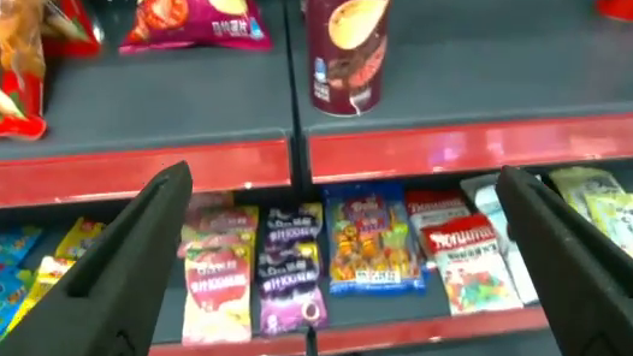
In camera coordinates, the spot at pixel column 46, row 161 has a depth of 33.9 cm.
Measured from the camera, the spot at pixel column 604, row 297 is 7.7 cm away.
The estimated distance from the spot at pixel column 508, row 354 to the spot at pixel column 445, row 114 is 56.9 cm.
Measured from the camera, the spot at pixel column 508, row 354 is 70.3 cm away.
